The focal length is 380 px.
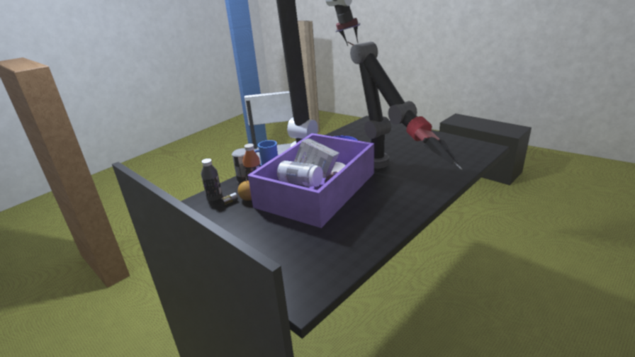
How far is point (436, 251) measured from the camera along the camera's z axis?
2.356 meters

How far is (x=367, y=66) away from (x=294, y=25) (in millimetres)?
296

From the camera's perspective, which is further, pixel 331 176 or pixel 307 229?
pixel 331 176

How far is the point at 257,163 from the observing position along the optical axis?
4.271 ft

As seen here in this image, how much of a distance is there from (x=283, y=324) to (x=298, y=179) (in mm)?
574

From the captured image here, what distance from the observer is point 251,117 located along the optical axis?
8.793ft

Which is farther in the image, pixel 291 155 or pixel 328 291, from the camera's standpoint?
pixel 291 155

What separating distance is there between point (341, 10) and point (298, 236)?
109.5 centimetres

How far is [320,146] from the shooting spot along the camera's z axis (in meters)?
1.293

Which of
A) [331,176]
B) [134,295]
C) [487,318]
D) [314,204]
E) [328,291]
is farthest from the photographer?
[134,295]

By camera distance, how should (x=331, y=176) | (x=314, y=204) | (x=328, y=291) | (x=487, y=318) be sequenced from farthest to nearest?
(x=487, y=318), (x=331, y=176), (x=314, y=204), (x=328, y=291)

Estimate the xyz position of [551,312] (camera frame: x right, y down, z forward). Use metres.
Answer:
(1.162, 0.663, 1.899)

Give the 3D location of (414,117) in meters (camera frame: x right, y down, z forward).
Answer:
(0.315, -0.196, 1.237)

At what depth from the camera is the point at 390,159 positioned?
1.503 m

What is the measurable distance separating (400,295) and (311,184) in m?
1.131

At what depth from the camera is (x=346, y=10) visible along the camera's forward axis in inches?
66.64

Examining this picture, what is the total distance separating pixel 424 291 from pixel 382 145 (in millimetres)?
1044

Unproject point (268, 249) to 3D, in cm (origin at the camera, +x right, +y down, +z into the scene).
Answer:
(-13.4, 19.6, 105.6)

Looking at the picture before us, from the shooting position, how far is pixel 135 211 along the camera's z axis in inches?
45.50

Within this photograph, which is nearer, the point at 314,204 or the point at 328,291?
the point at 328,291

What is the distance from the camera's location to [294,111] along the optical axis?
151.4 centimetres

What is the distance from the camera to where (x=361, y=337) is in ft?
6.040

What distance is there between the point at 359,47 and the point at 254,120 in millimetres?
1523
